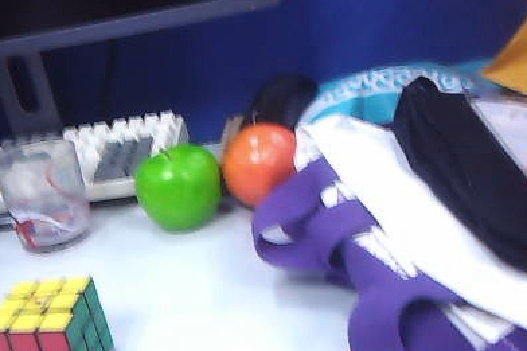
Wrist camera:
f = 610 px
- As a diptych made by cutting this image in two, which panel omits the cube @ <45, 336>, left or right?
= right
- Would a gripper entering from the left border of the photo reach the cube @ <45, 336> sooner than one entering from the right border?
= yes
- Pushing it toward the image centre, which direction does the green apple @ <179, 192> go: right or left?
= right
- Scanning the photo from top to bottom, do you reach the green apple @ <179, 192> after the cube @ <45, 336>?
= no
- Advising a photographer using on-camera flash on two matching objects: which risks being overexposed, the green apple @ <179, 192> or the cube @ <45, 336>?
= the cube
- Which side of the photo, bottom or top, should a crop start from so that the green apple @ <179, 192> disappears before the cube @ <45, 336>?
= top
